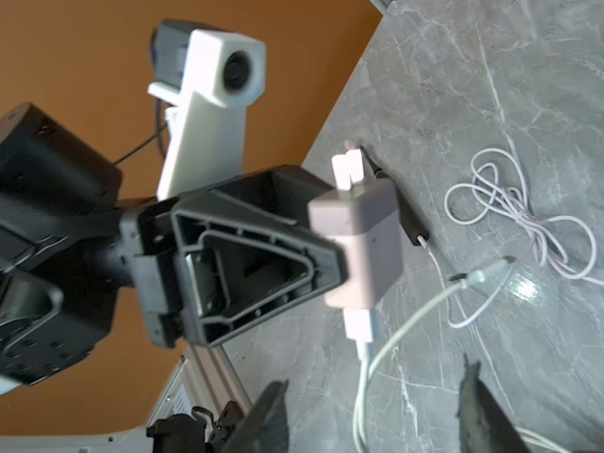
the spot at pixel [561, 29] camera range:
42.9 centimeters
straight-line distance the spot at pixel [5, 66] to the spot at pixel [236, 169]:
55.0 centimeters
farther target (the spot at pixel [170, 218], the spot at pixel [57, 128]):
the spot at pixel [57, 128]
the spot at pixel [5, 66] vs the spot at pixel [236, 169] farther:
the spot at pixel [5, 66]
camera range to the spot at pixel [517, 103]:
44.8 centimeters
